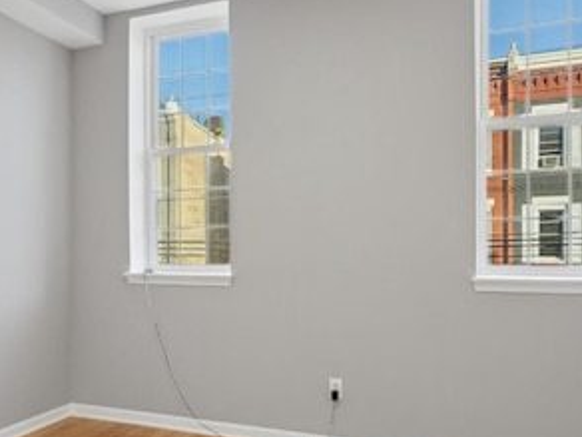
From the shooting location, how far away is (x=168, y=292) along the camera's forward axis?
3.14 m

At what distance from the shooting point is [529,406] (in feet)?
7.66

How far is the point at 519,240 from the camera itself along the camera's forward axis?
255cm

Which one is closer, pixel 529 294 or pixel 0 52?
pixel 529 294

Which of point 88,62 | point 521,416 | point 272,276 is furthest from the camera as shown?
point 88,62

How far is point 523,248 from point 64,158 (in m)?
2.97

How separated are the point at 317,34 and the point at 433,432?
2287mm

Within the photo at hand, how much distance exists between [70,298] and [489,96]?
9.75 ft

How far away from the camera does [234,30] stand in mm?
3077

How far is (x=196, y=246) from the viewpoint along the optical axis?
10.8ft

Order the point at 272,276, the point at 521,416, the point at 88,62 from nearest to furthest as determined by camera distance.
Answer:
1. the point at 521,416
2. the point at 272,276
3. the point at 88,62

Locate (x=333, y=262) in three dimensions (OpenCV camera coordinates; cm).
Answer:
(25, 26, 275)

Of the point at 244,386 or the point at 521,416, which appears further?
the point at 244,386

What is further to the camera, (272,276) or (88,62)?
(88,62)

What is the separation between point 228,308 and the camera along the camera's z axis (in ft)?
9.78

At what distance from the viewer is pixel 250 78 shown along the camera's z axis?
9.88 feet

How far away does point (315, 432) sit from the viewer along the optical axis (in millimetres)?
2699

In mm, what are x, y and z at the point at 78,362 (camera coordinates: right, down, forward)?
(-1469, 1008, 3345)

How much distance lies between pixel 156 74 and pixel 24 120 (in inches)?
35.7

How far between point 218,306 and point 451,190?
154cm

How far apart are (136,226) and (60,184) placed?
0.59m

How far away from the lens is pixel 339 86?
2806mm

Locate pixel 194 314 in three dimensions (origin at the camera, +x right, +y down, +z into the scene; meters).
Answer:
(-0.61, 0.62, 3.06)
